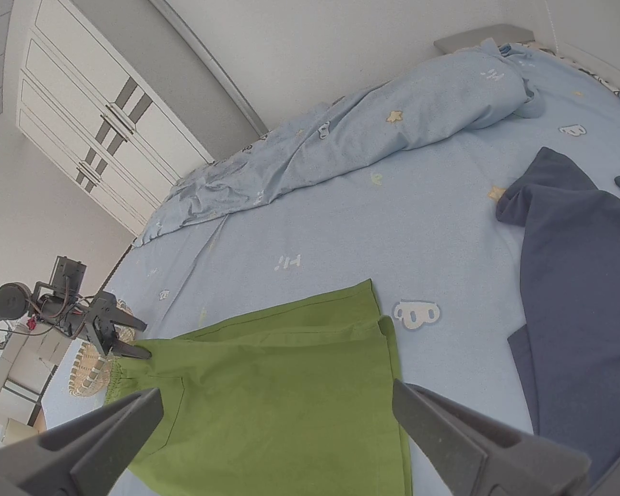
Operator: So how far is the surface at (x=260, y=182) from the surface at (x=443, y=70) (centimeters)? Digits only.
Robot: 52.4
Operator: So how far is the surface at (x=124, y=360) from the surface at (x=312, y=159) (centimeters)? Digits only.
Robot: 58.7
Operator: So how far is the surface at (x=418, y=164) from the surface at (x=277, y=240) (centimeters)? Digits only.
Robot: 30.1
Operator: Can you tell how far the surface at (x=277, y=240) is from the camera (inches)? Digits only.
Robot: 19.2
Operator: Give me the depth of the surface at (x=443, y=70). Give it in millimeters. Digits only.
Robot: 475
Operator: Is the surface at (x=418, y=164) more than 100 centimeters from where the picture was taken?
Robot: No.
